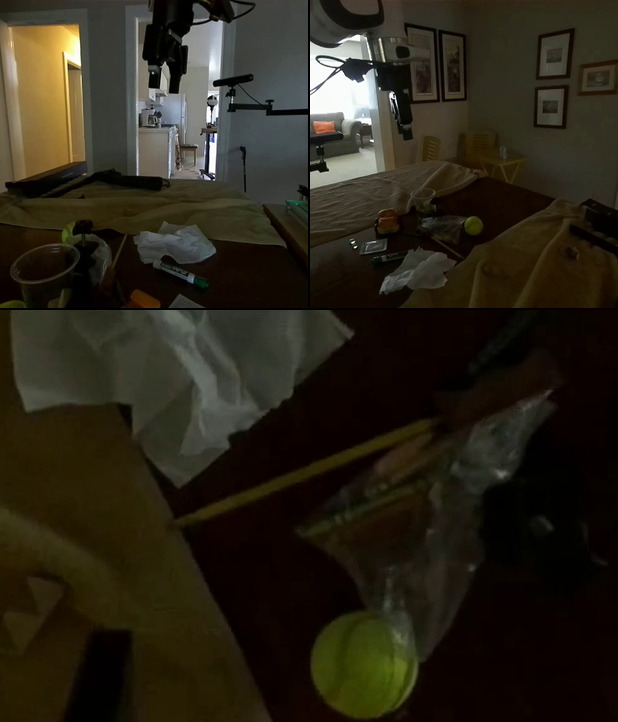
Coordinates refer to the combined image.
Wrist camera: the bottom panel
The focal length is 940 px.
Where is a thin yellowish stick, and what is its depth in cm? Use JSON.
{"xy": [304, 472], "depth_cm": 54.4}
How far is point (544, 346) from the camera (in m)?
0.52
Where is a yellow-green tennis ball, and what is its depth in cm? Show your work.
Pixel: (362, 666)
Edges: (329, 622), (396, 709)
Size in the image = √((396 − 329)² + (709 − 622)²) = 110 px
Actual size ≈ 6.3 cm
Distance from the camera = focal length × actual size ÷ size in the image = 940 × 6.3 ÷ 110 = 53.8 cm
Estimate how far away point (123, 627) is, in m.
0.57
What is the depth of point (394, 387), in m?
0.53
